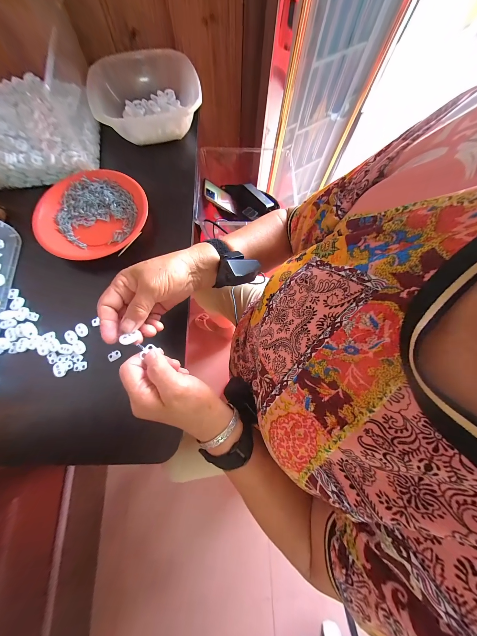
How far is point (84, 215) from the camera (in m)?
0.355
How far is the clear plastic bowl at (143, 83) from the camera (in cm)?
41.2
